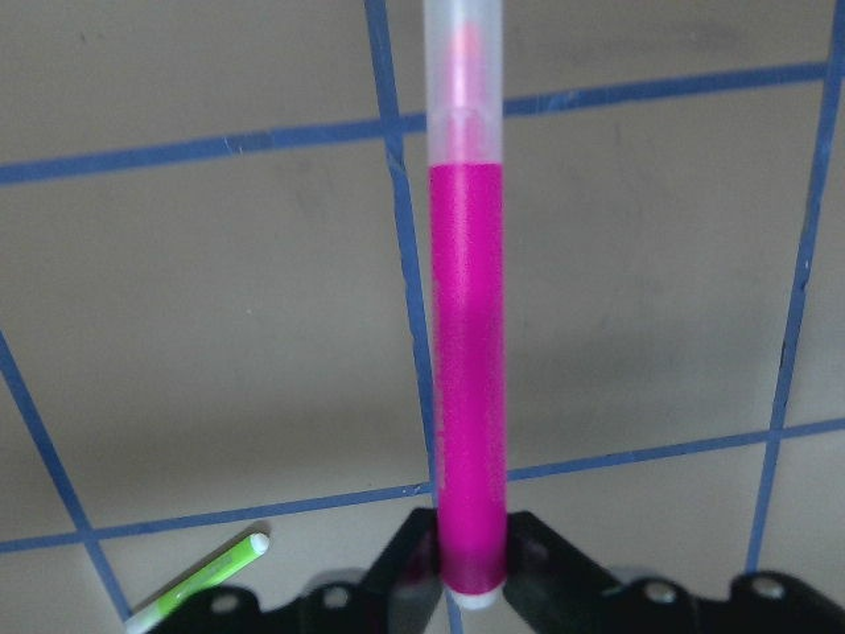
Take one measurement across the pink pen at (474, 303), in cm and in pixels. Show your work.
Physical size ≈ 1.4 cm
Endpoints: (435, 304), (502, 303)
Size in the image = √((502 − 435)² + (304 − 303)²) = 67 px
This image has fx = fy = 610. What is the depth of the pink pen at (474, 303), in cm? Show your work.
Depth = focal length × physical size / size in the image = 610 × 1.4 / 67 = 12.7 cm
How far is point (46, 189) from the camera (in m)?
0.32
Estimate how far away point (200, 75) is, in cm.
30.0
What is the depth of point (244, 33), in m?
0.29
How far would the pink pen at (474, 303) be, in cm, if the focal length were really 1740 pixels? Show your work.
Depth = focal length × physical size / size in the image = 1740 × 1.4 / 67 = 36.4 cm
